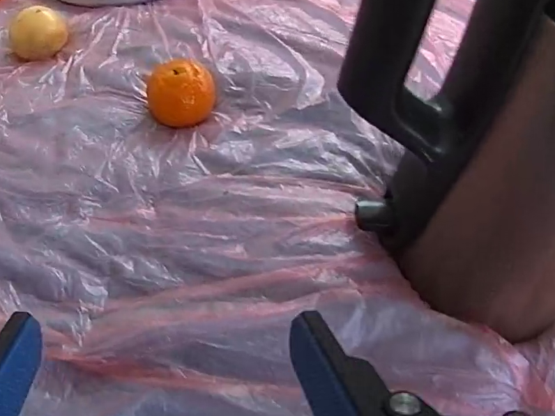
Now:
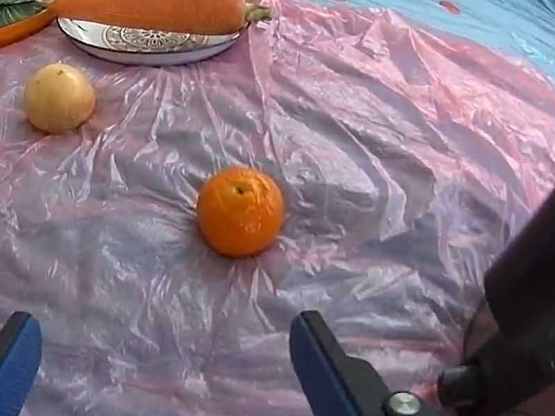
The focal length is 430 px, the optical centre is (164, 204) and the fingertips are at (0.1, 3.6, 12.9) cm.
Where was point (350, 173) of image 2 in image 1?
[274, 64]
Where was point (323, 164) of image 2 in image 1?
[252, 60]
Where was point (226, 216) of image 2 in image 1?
[167, 93]
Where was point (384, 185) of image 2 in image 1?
[303, 71]
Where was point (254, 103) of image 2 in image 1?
[196, 22]
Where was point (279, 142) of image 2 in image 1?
[215, 47]
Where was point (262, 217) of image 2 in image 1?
[195, 91]
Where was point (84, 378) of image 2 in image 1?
[59, 216]
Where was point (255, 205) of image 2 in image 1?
[188, 82]
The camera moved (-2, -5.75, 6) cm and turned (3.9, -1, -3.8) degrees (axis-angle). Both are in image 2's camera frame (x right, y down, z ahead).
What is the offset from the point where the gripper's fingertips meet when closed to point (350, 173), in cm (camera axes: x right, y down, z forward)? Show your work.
In image 1: (274, 64)
Lens distortion: too large to triangulate
Depth ≈ 24.3 cm
Right of the camera ≈ 11.3 cm
Down from the camera ≈ -1.9 cm
From the fingertips = (right, down, depth) − fingertips = (11.3, -1.9, 24.3) − (0.1, 3.6, 12.9) = (11.2, -5.5, 11.4) cm
If I closed now, would that point be between the fingertips? no
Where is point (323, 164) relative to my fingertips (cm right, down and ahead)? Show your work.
In image 1: (252, 60)
Lens distortion: too large to triangulate
Depth ≈ 24.7 cm
Right of the camera ≈ 9.6 cm
Down from the camera ≈ -2.4 cm
From the fingertips = (right, down, depth) − fingertips = (9.6, -2.4, 24.7) − (0.1, 3.6, 12.9) = (9.5, -6.0, 11.8) cm
If I closed now, would that point be between the fingertips? no
